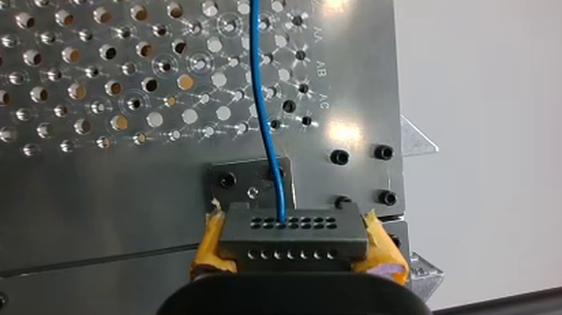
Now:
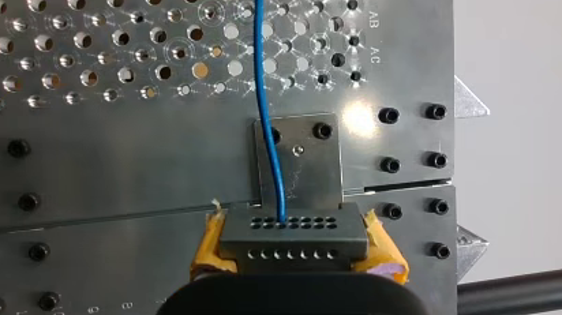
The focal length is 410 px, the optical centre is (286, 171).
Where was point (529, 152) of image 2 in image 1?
[479, 184]
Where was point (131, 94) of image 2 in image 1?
[88, 144]
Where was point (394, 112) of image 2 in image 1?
[344, 154]
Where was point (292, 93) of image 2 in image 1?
[246, 138]
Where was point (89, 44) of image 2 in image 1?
[45, 98]
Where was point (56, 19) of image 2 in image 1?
[13, 75]
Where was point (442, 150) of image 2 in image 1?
[392, 188]
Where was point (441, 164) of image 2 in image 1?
[391, 201]
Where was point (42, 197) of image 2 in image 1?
[1, 247]
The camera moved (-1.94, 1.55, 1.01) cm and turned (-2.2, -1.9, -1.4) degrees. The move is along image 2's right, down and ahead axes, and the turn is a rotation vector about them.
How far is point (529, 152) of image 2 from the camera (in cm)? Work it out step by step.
Same point in image 1: (479, 184)
Lens distortion: small
Corrected for the turn = (479, 184) rotated by (2.2, 1.9, 1.4) degrees = (496, 173)
Parallax in x = 496 − 529 = -33 px
Pixels from centre = 496 − 286 = 210 px
Depth = (focal length × move right − pixels from centre × move ahead) ÷ parallax = (410 × (-1.94) − 210 × 1.01) ÷ (-33) = (-795.4 − 212.1) ÷ (-33) = -1007.5 ÷ (-33) = 30.5 cm
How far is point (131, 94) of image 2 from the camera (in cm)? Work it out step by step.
Same point in image 1: (88, 144)
Lens distortion: small
Corrected for the turn = (88, 144) rotated by (2.2, 1.9, 1.4) degrees = (105, 124)
Parallax in y = 124 − 94 = 30 px
Pixels from centre = 124 − 171 = -47 px
Depth = (focal length × move down − pixels from centre × move ahead) ÷ parallax = (410 × 1.55 − (-47) × 1.01) ÷ 30 = (635.5 − (-47.47)) ÷ 30 = 682.97 ÷ 30 = 22.8 cm
